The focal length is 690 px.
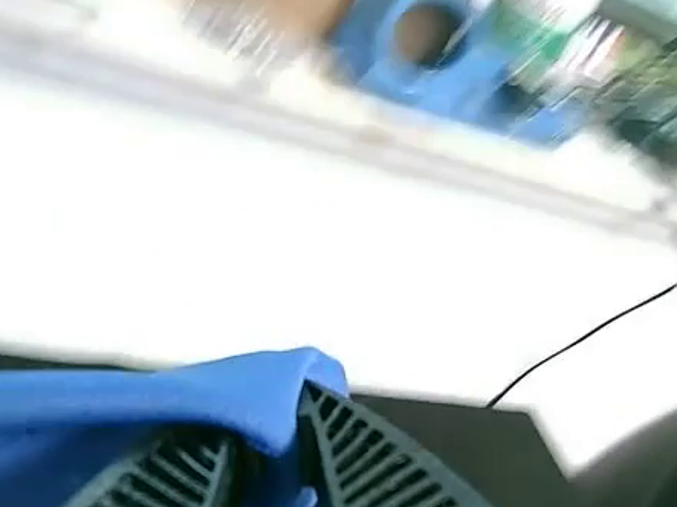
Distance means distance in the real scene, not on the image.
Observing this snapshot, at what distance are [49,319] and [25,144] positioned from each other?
15.6 cm

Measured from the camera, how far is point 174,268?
0.56m

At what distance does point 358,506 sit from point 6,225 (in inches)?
19.11

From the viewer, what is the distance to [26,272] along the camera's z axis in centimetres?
53.1

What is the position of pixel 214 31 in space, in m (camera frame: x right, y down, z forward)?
(-0.088, -0.158, 0.495)

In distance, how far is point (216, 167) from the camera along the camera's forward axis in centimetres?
51.2

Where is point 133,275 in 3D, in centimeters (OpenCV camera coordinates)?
(-16.5, 1.8, 55.3)

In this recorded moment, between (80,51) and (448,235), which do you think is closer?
(80,51)

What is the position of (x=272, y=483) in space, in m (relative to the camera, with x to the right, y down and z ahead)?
(-0.012, 0.040, 0.120)

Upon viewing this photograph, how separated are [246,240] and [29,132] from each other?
177 mm

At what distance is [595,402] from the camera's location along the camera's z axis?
761 mm

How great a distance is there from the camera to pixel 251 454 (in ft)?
0.39

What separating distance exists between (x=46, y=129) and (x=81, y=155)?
2.9cm

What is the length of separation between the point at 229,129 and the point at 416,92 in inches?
5.55

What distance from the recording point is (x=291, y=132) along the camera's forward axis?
19.89 inches

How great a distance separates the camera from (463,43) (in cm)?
51.3

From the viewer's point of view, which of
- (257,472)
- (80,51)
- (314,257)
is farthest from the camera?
(314,257)

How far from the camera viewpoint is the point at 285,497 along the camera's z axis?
12.2 cm

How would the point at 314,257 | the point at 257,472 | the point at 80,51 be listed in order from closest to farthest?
the point at 257,472
the point at 80,51
the point at 314,257

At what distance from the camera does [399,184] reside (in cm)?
55.1

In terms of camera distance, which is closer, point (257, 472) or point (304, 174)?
point (257, 472)

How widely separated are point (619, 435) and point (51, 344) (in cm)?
61.9
